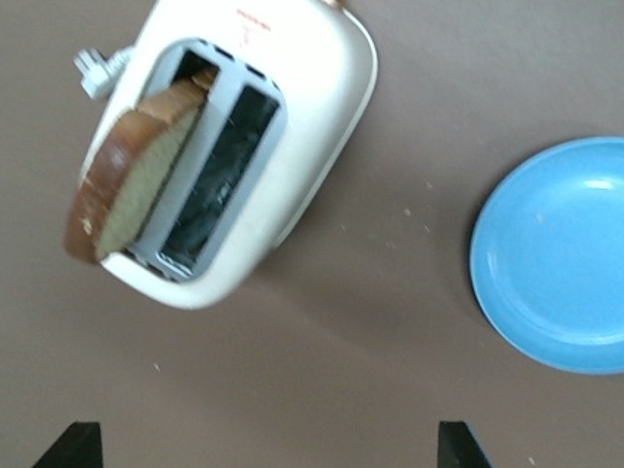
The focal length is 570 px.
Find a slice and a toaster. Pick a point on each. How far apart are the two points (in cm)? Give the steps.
Slice: at (131, 167), depth ≈ 28.6 cm
Toaster: at (292, 61), depth ≈ 32.5 cm
Difference across the image ≈ 10.2 cm
Depth difference = 32.5 − 28.6 = 3.9 cm
Straight-line distance = √(difference across the image² + depth difference²) = √(10.2² + 3.9²) = 10.9 cm
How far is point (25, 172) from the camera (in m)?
0.561
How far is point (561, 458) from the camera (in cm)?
53.4
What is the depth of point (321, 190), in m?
0.511
